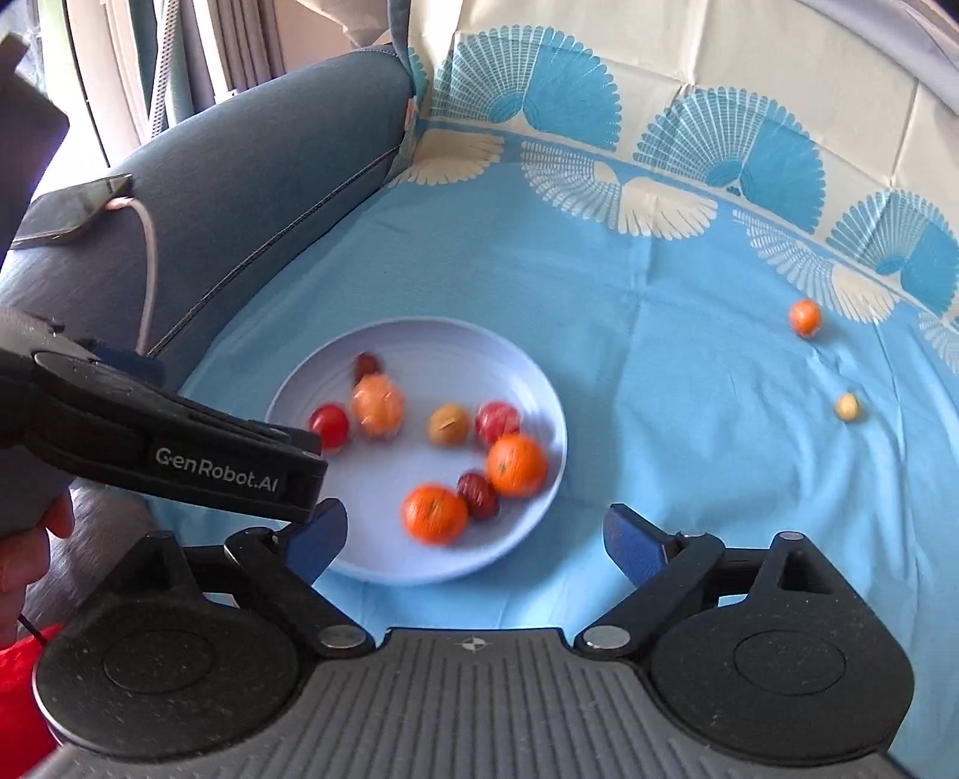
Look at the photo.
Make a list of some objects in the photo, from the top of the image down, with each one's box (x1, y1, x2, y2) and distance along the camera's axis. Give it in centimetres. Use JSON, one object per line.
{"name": "grey sofa armrest", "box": [0, 49, 412, 388], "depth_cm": 32.9}
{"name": "orange fruit", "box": [789, 299, 822, 338], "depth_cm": 35.0}
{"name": "white round plate", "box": [267, 318, 567, 585], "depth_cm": 33.1}
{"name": "dark red date", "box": [354, 352, 382, 386], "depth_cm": 31.7}
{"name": "orange fruit", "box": [351, 373, 404, 438], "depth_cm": 28.3}
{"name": "yellow-brown round fruit", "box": [835, 392, 860, 422], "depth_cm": 30.2}
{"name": "red round fruit", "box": [475, 401, 521, 448], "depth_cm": 28.5}
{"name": "red round fruit", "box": [309, 403, 349, 454], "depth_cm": 27.7}
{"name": "yellow-brown round fruit", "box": [427, 403, 471, 447], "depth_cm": 28.9}
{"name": "orange fruit", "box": [486, 433, 548, 498], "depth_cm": 25.8}
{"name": "red round fruit", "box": [457, 472, 499, 521], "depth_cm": 25.7}
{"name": "orange fruit", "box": [400, 484, 469, 545], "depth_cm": 24.2}

